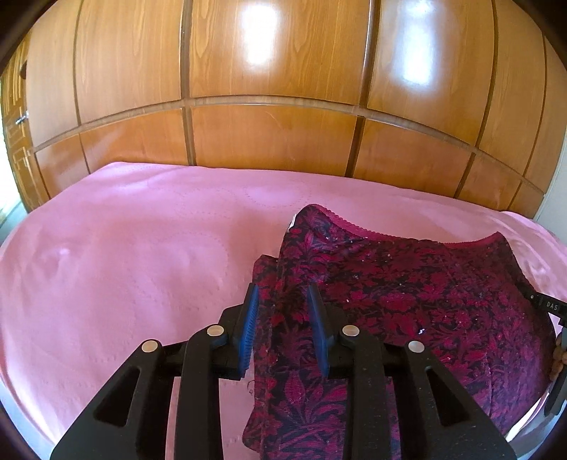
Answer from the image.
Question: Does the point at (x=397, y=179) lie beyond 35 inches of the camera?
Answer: no

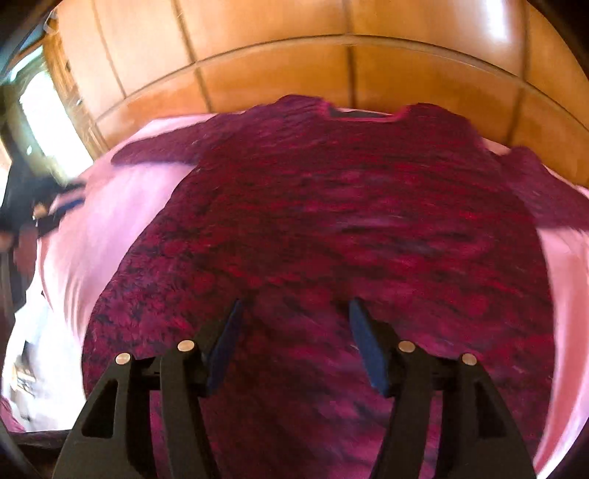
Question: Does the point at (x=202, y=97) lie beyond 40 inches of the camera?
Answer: no

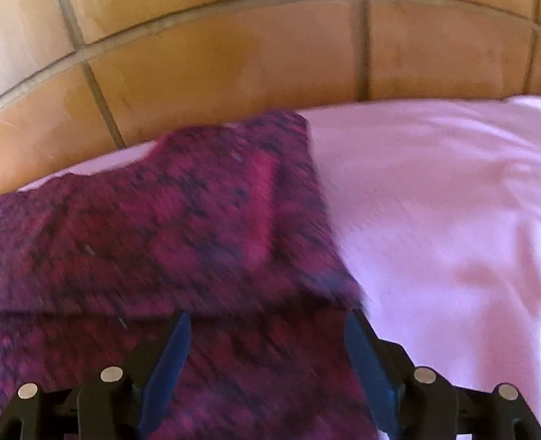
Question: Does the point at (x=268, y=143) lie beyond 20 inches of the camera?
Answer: no

